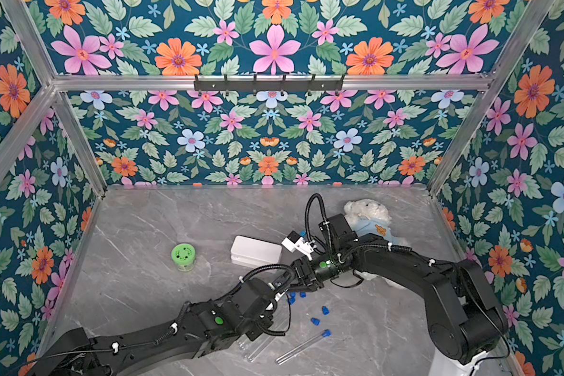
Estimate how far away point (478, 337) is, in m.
0.502
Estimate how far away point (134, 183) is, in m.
1.261
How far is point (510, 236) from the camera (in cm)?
92.1
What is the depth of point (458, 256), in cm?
110.5
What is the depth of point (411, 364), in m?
0.859
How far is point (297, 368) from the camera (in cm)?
84.9
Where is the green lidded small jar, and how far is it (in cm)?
(183, 255), 99.3 cm
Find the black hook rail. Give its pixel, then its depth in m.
(254, 84), 0.938 m
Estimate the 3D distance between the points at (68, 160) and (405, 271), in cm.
99.8
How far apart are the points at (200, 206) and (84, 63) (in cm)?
52.3
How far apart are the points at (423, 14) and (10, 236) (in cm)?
111.6
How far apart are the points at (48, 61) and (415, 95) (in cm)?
100.5
